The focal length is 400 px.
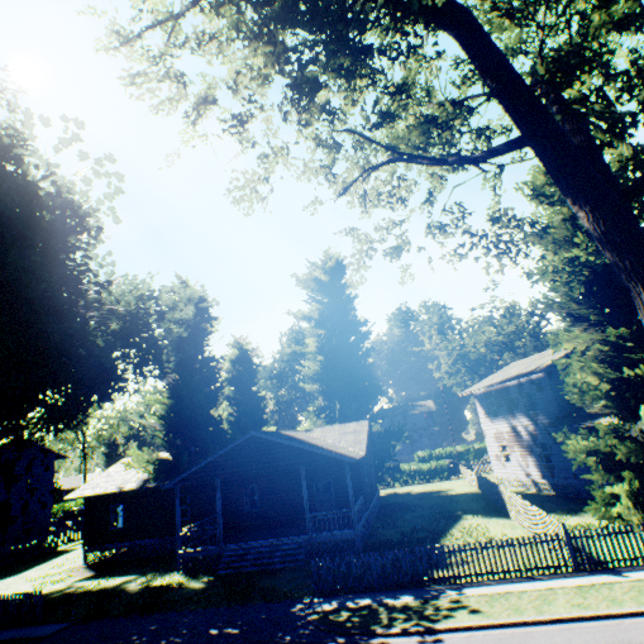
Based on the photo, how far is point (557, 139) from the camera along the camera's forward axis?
13.5 ft

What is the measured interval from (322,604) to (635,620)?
373 inches

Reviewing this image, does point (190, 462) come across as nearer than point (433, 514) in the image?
No

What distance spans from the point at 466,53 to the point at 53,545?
4775 centimetres

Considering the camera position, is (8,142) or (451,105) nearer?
(451,105)

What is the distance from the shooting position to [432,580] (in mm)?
15419

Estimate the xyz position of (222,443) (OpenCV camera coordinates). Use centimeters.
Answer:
(-770, 930, 3193)

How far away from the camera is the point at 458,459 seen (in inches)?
2248

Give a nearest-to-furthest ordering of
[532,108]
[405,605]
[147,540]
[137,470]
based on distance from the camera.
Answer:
[532,108] → [405,605] → [147,540] → [137,470]

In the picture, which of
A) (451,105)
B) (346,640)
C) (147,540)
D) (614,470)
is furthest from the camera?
(147,540)

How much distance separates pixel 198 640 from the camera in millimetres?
13849

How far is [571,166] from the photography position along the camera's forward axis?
4.05m

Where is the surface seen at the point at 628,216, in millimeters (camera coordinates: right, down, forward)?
(3030, -1043, 3916)

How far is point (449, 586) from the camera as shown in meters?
14.9

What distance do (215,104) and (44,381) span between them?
26.7 metres

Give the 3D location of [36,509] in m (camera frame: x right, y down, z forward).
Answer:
(-27.86, 18.16, 40.92)

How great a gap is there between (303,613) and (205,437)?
18.4 metres

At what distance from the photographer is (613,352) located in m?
16.1

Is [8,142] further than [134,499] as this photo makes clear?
No

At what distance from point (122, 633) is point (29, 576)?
18.5 metres

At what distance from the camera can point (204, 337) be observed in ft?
113

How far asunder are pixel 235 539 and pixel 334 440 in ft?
29.0

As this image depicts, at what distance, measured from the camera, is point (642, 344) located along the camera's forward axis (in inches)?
623
